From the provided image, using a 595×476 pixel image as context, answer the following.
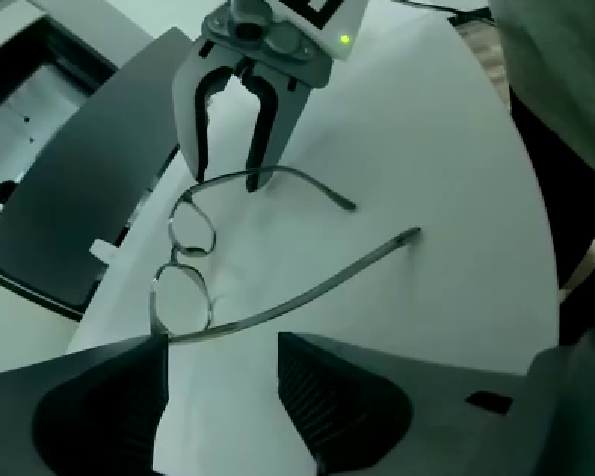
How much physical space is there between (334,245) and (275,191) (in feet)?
0.279

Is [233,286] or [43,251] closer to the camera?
[233,286]

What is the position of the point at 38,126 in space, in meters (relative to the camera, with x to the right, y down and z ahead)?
(-1.061, -0.492, 0.499)

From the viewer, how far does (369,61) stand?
233 millimetres

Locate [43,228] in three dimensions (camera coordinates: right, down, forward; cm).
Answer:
(-47.1, -1.2, 25.9)

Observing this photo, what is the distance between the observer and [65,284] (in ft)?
0.984

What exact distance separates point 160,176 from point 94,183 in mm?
167

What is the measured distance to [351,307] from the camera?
0.120 m

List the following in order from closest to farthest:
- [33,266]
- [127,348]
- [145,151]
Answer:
[127,348], [33,266], [145,151]

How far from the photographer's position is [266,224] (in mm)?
187

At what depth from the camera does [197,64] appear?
130mm

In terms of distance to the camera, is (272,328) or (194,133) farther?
(194,133)

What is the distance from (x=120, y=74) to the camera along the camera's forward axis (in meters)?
0.358

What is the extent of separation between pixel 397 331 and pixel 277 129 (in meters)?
0.160

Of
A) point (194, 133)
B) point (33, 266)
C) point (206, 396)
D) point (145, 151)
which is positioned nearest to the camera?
point (206, 396)

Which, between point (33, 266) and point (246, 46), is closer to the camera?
point (246, 46)

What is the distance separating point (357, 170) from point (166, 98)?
1.894ft

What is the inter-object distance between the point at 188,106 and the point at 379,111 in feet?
0.514

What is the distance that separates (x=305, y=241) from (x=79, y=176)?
48.2 centimetres

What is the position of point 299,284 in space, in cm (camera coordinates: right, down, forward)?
(0.2, 2.9, 14.2)

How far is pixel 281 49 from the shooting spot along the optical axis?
136 mm

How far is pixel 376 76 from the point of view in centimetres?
21.0

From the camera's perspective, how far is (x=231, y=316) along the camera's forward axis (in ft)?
0.509
